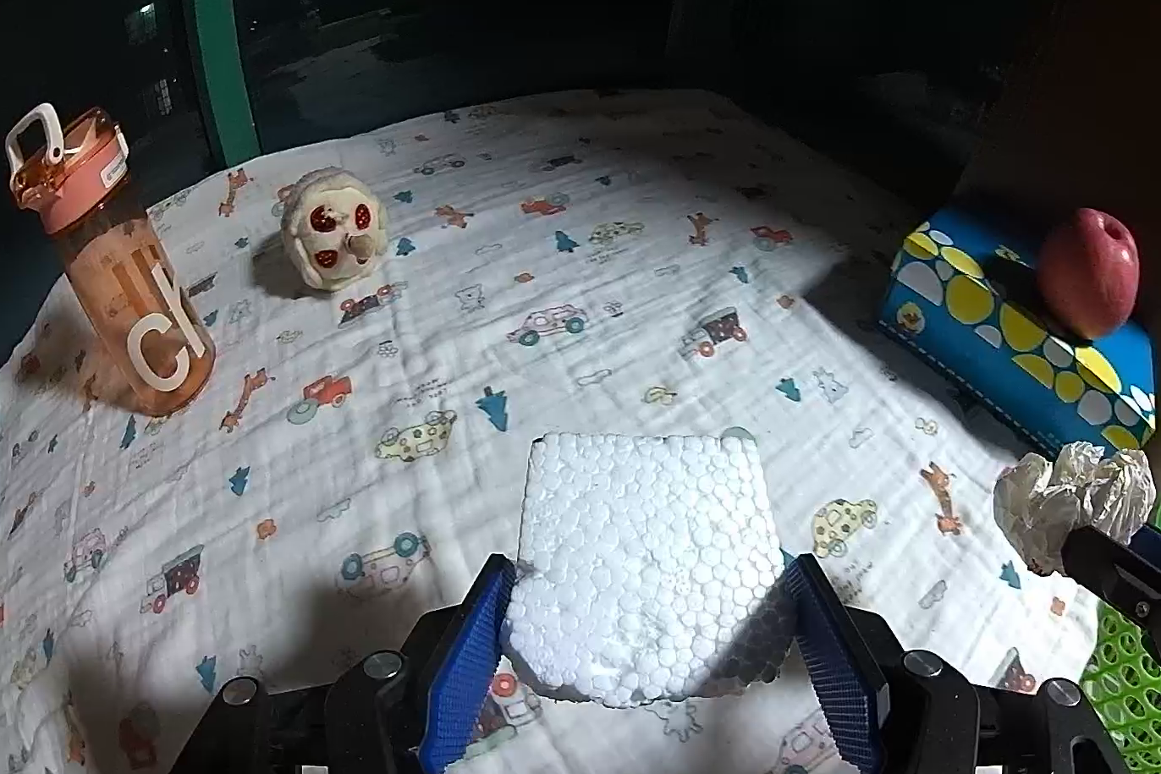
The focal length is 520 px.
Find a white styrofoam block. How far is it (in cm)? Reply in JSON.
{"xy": [646, 590], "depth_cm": 10.6}
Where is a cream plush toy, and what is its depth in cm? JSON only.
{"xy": [332, 216], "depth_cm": 27.9}
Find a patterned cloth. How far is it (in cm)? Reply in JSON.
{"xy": [628, 262], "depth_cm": 38.0}
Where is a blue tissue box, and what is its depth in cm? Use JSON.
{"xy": [1060, 392], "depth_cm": 26.5}
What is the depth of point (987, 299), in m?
0.279
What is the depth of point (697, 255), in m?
0.394
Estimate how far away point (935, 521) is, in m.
0.270
